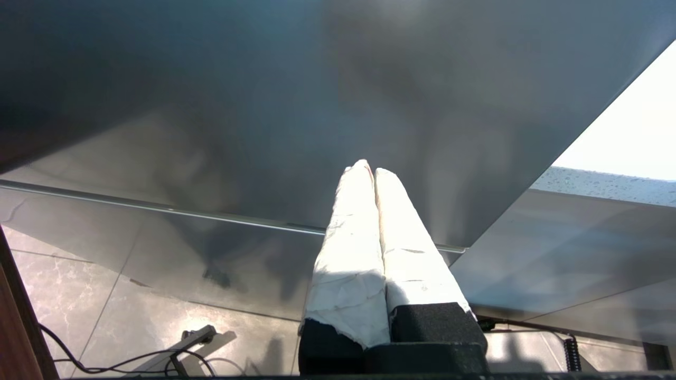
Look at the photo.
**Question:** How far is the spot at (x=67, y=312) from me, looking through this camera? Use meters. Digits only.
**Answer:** 1.003

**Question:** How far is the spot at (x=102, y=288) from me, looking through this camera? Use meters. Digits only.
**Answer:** 1.024

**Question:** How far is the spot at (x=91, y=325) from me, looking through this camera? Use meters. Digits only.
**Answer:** 0.978

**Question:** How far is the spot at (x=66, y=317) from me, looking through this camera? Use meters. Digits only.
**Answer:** 0.998

